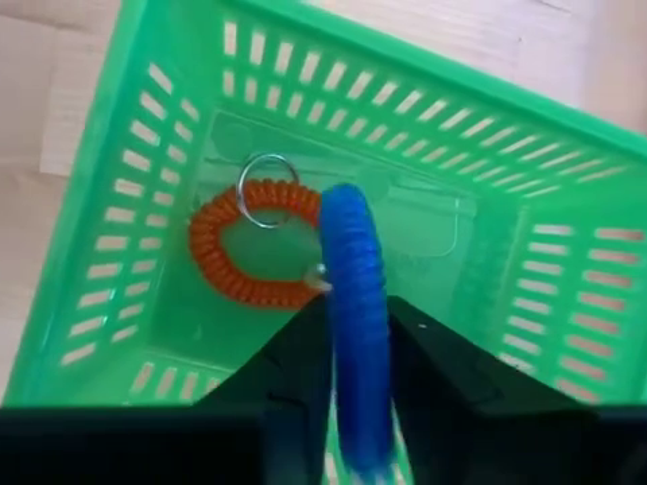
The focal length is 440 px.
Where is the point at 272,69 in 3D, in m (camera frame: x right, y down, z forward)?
(-0.014, -0.047, 0.119)

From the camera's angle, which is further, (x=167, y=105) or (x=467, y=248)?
(x=467, y=248)

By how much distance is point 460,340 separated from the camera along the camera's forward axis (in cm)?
8.0

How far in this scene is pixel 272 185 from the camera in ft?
0.477

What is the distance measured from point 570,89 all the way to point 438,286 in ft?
0.314

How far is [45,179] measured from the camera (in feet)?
0.463

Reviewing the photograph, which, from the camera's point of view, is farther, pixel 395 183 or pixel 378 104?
pixel 395 183

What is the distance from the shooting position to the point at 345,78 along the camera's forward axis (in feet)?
0.378

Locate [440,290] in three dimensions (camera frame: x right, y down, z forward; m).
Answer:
(0.044, 0.018, 0.166)

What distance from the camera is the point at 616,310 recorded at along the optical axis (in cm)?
12.9

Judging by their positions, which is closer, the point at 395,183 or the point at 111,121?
the point at 111,121

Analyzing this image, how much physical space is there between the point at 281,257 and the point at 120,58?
79 mm

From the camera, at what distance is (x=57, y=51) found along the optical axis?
0.460ft

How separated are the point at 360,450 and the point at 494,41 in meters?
0.155

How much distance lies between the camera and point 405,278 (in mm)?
164

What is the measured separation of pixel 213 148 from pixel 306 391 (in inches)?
4.16

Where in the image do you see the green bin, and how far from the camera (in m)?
[565, 291], 0.147 m

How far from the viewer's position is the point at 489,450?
56 millimetres
